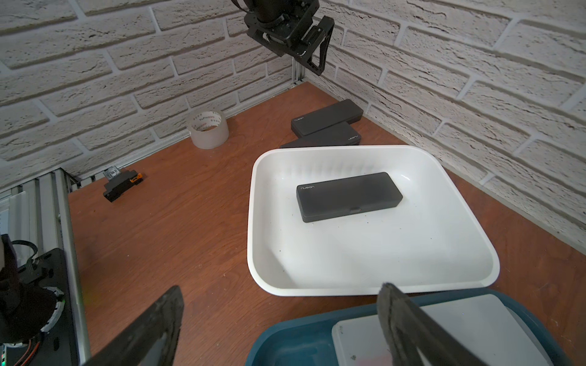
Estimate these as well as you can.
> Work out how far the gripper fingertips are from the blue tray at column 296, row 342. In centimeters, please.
24 cm.
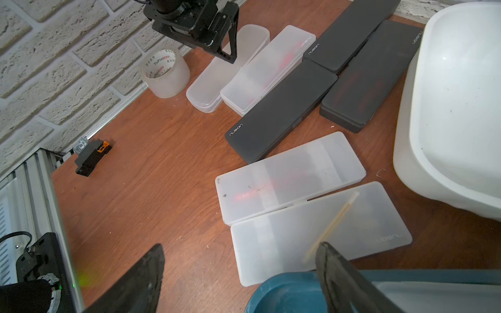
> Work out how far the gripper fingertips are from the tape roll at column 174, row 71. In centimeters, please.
37 cm.
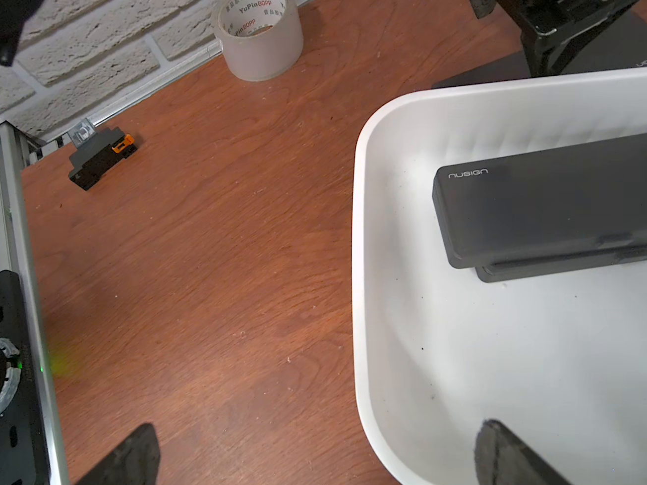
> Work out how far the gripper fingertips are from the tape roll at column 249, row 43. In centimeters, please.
38 cm.
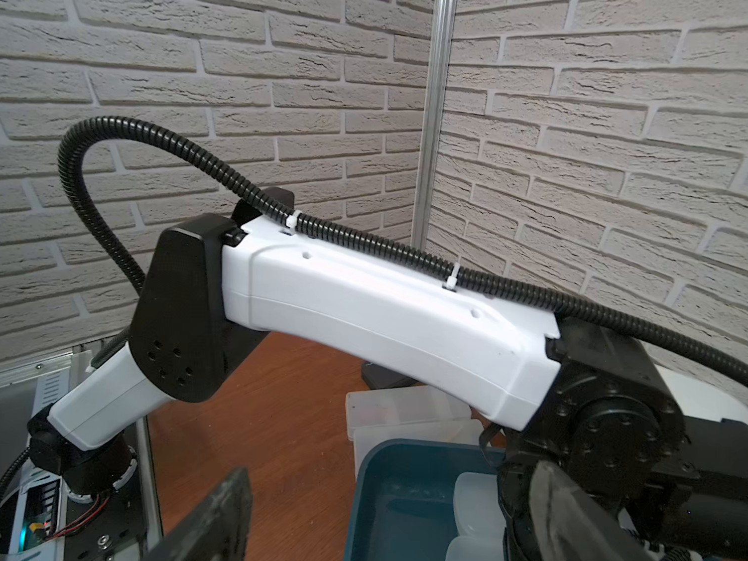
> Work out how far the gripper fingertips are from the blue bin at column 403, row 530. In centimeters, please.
37 cm.
